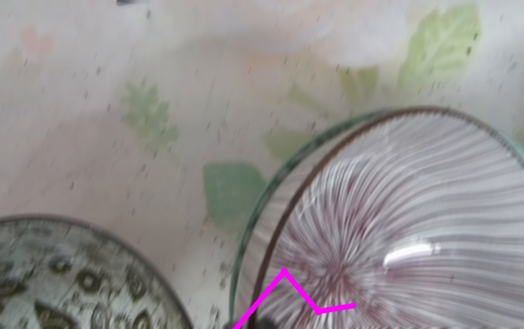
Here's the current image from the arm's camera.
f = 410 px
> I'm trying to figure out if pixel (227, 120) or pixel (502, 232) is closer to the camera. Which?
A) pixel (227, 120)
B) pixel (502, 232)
B)
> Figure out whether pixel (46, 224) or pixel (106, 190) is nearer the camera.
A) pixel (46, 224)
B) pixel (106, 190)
A)
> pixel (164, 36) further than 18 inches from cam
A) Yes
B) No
B)
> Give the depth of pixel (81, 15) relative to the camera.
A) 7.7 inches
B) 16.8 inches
A)
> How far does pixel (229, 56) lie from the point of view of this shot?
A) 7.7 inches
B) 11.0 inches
A)
